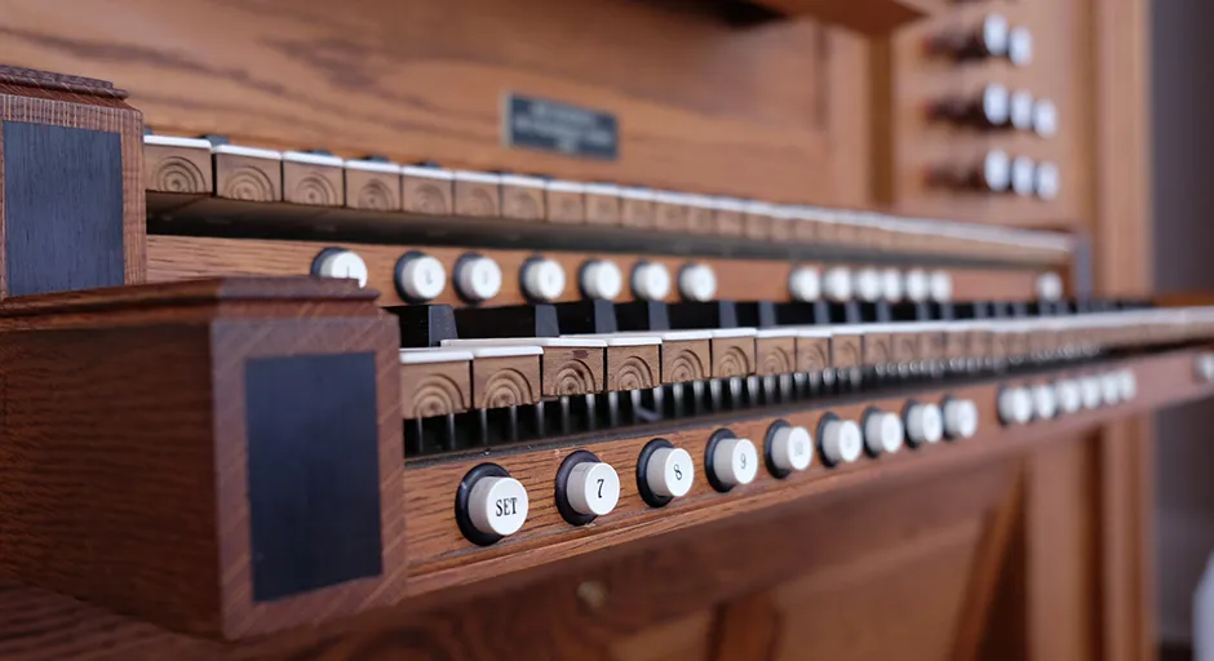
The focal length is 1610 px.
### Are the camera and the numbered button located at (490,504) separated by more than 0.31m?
yes

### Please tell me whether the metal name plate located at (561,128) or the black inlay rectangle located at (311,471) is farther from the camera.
Farther: the metal name plate

